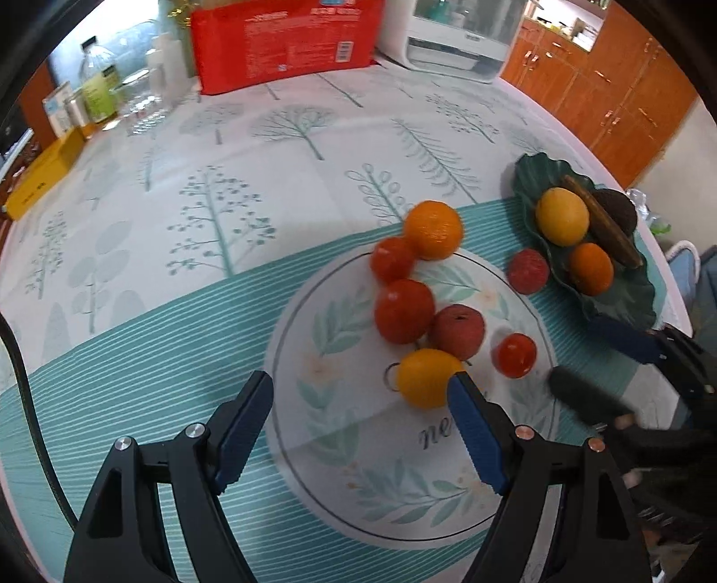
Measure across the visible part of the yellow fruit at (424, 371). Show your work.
Physical size ~ 3.1 cm
Endpoints: (406, 402), (438, 350)
Apparent size = sqrt((438 - 406)**2 + (402 - 350)**2) = 61 px
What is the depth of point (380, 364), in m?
0.156
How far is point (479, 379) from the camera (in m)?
0.158
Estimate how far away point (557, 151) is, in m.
0.314
